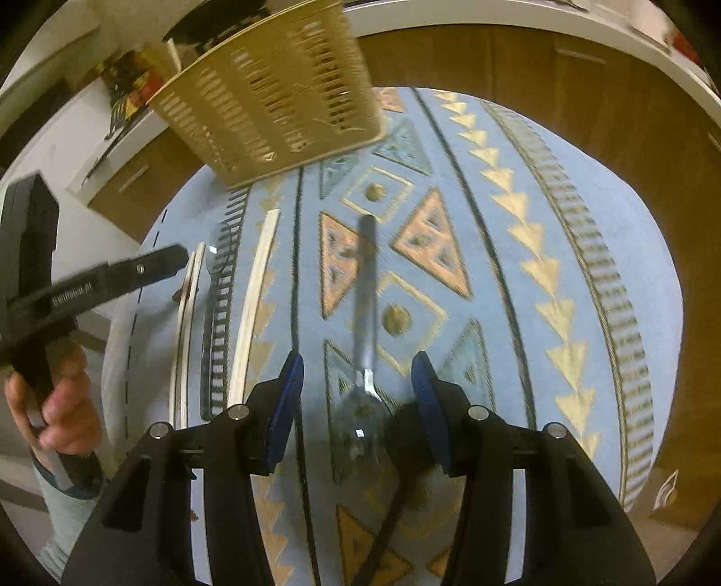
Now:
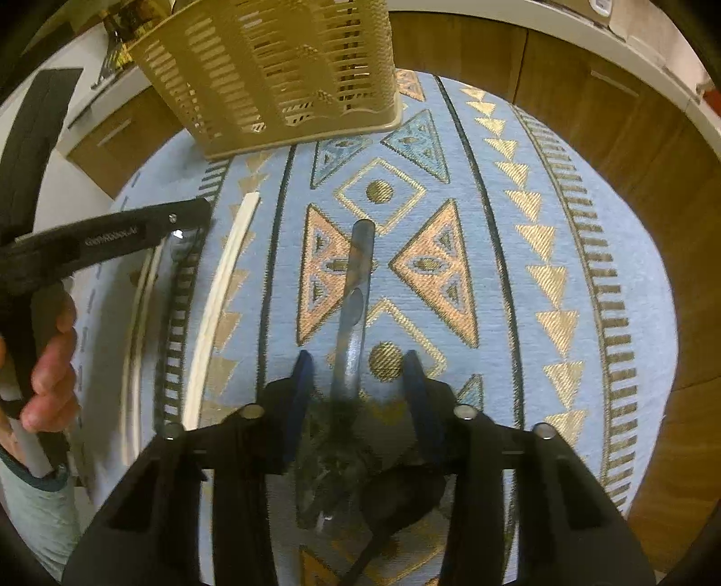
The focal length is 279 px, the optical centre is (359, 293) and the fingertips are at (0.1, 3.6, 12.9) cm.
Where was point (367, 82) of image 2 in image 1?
[352, 105]
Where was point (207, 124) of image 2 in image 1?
[225, 159]
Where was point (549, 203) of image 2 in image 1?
[521, 175]
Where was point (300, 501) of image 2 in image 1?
[333, 456]
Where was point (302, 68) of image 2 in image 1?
[297, 103]
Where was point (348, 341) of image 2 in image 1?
[363, 311]
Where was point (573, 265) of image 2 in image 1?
[549, 220]
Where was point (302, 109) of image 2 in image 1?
[303, 136]
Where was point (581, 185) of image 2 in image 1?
[550, 154]
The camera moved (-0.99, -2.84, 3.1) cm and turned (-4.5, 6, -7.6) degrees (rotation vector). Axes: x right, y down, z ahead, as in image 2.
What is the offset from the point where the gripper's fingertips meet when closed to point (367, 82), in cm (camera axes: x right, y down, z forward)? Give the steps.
Same point in image 1: (352, 105)
Lens distortion: too large to triangulate
Estimated depth ≈ 14.8 cm
Right of the camera ≈ 0.5 cm
Down from the camera ≈ -14.2 cm
Offset = (right, down, depth) - fingertips = (0.5, -14.2, 14.8) - (0.1, 3.6, 12.9) = (0.4, -17.8, 1.9) cm
Between the fingers? no
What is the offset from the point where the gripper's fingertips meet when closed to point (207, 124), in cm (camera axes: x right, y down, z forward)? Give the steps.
Same point in image 1: (225, 159)
Lens distortion: too large to triangulate
Estimated depth ≈ 17.5 cm
Right of the camera ≈ -12.7 cm
Down from the camera ≈ -14.1 cm
Offset = (right, down, depth) - fingertips = (-12.7, -14.1, 17.5) - (0.1, 3.6, 12.9) = (-12.8, -17.7, 4.6) cm
Between the fingers? no
